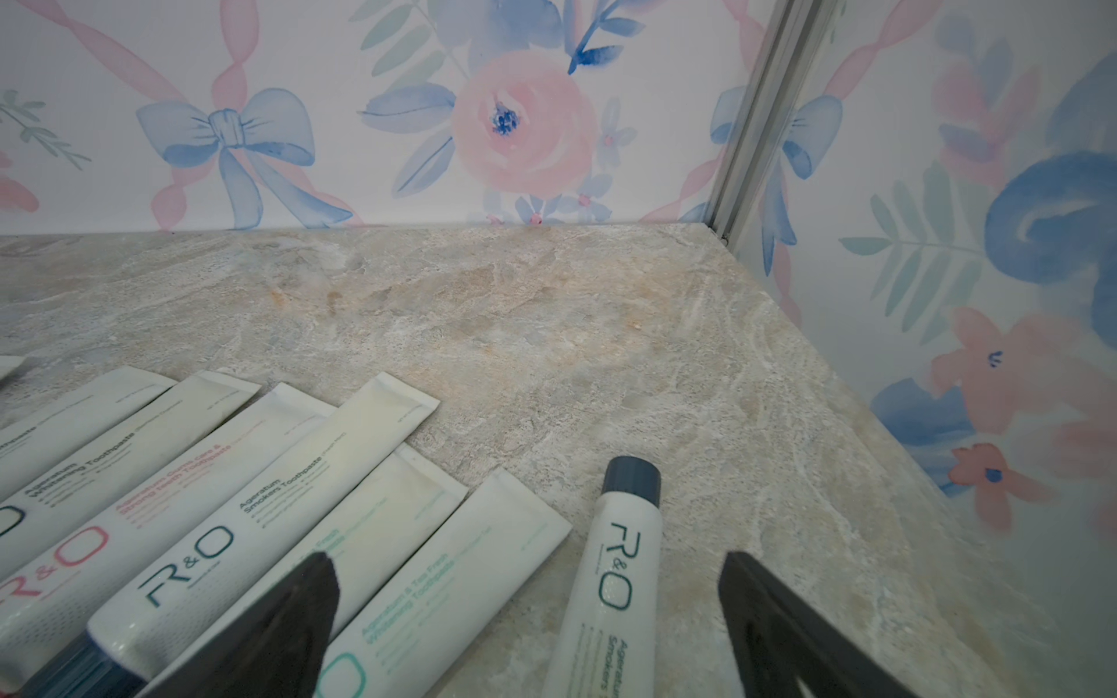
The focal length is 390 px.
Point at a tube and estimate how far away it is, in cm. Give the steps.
Position in the image: (432, 609)
Edges: (400, 571), (473, 639)
Size in pixels = sqrt((473 - 400)^2 + (639 - 571)^2) = 100 px
Actual size: about 3.9 cm
Distance = focal length * actual size / size in pixels = 390 * 3.9 / 100 = 15.2 cm
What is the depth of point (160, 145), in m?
0.355
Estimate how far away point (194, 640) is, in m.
0.143
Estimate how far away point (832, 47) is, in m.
0.340
